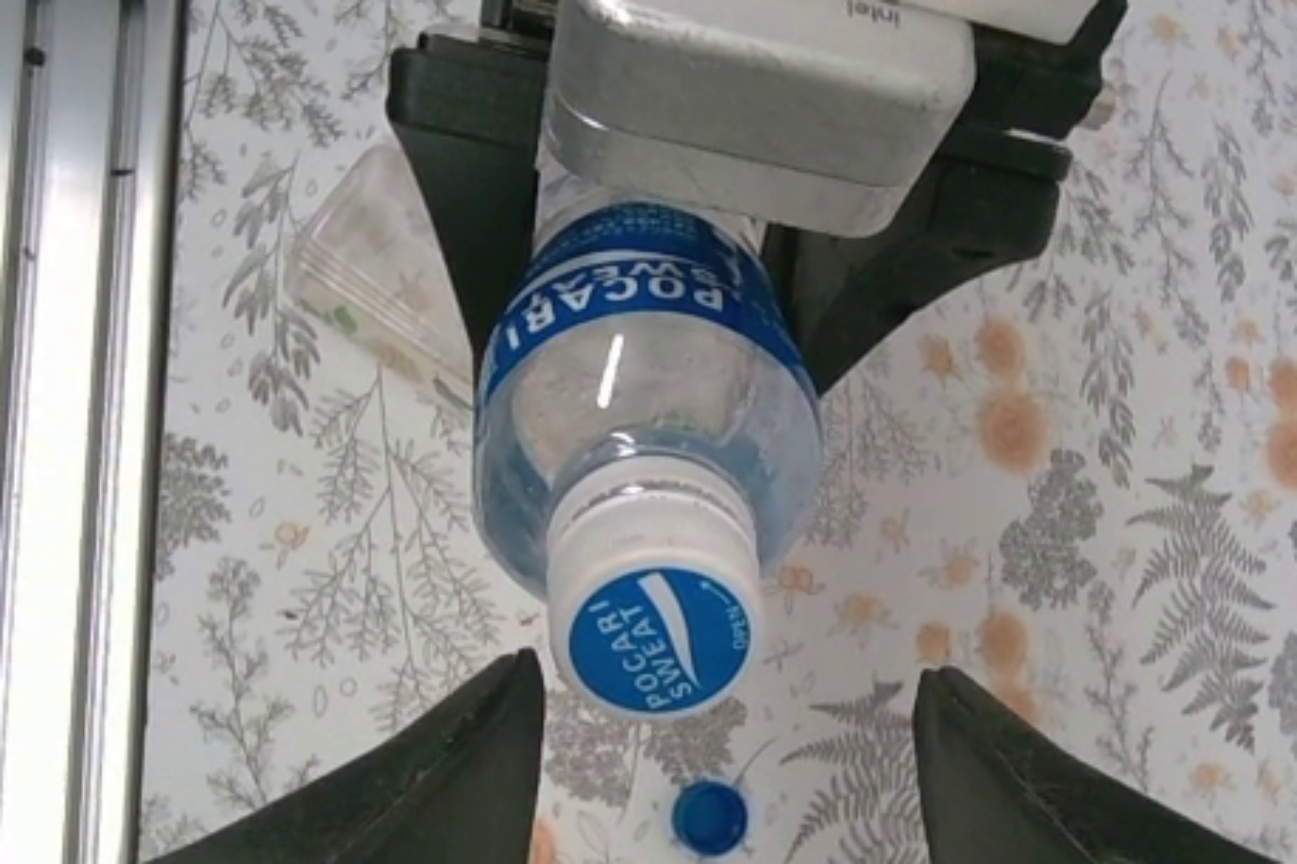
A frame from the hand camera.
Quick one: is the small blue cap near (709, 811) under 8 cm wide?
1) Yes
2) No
1
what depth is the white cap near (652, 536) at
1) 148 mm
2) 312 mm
1
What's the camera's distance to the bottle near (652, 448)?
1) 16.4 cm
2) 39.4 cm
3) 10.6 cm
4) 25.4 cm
1
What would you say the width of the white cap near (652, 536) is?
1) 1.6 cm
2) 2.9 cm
2
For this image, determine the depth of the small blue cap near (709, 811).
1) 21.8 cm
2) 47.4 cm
2
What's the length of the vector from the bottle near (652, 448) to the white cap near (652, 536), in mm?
21 mm
